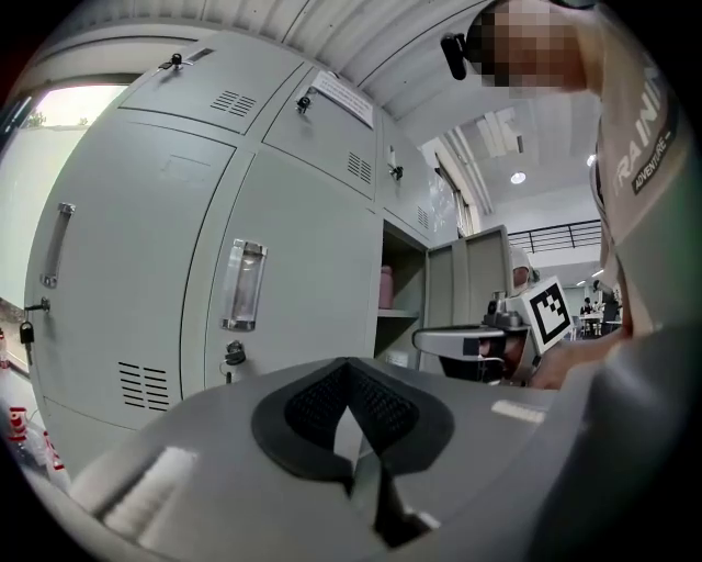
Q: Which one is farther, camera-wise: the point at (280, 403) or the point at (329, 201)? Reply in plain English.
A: The point at (329, 201) is more distant.
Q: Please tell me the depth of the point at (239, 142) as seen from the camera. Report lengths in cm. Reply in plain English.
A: The point at (239, 142) sits about 18.0 cm away.
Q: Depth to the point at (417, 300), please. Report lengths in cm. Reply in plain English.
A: Depth: 54.0 cm.
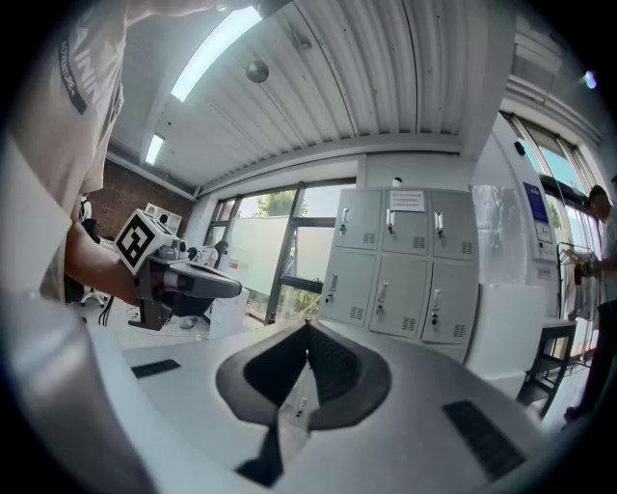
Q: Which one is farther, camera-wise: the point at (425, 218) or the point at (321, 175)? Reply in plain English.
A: The point at (321, 175) is more distant.
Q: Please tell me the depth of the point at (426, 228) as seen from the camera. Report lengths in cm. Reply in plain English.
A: The point at (426, 228) sits about 70.3 cm away.
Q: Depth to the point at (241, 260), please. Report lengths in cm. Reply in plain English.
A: Depth: 156.1 cm.
